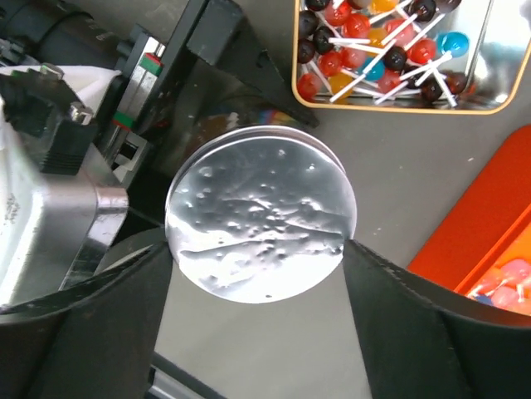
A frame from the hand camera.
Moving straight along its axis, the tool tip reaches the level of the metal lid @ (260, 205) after 0.008 metres.
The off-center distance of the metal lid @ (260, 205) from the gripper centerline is 0.002 metres right.
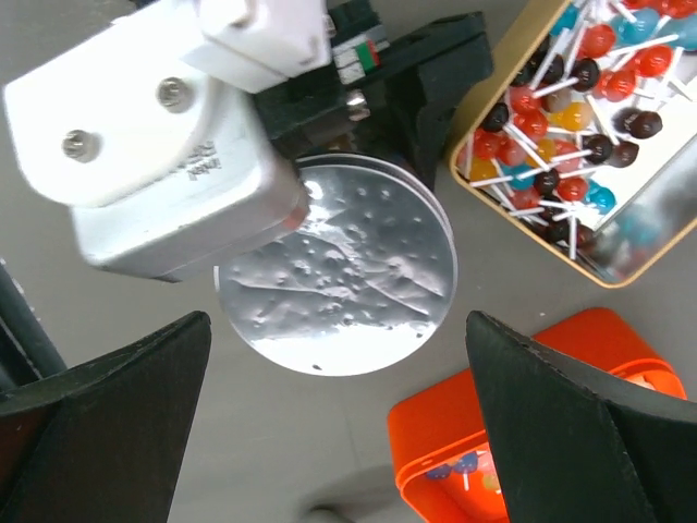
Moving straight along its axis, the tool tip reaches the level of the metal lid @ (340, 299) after 0.010 metres.
